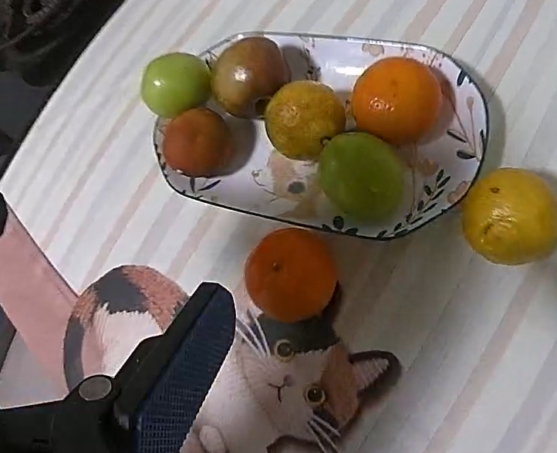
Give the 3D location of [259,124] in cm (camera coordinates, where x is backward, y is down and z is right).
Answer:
(-39.5, -8.4, -1.7)

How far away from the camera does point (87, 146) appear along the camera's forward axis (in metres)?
0.483

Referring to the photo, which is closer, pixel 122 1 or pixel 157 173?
pixel 157 173

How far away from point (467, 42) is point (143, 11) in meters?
0.382

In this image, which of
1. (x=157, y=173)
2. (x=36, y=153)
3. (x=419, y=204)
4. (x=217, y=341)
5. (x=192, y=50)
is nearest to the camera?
(x=217, y=341)

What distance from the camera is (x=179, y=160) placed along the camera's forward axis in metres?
0.358

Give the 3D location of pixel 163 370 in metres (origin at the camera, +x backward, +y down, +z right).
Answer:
(-0.089, 0.028, -0.024)

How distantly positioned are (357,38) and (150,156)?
221 millimetres

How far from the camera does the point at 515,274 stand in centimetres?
29.4

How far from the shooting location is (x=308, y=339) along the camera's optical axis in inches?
13.26

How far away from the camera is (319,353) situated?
0.331 meters

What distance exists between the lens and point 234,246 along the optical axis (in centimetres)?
38.0

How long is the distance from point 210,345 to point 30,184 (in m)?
0.491

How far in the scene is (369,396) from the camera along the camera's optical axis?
0.310m

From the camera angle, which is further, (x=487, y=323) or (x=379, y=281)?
(x=379, y=281)

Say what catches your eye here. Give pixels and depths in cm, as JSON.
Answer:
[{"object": "mottled yellow-green citrus", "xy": [304, 120], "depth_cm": 32.1}, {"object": "brownish-green apple", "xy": [250, 77], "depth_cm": 34.6}, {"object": "loose orange", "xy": [292, 274], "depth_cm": 30.5}, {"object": "reddish-orange fruit", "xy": [198, 141], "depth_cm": 35.1}, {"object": "bright green apple", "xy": [177, 85], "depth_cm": 36.8}, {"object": "calico cat", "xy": [288, 387], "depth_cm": 33.3}]

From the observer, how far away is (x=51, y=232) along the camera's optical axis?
468mm

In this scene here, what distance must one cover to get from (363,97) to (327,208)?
0.083 meters
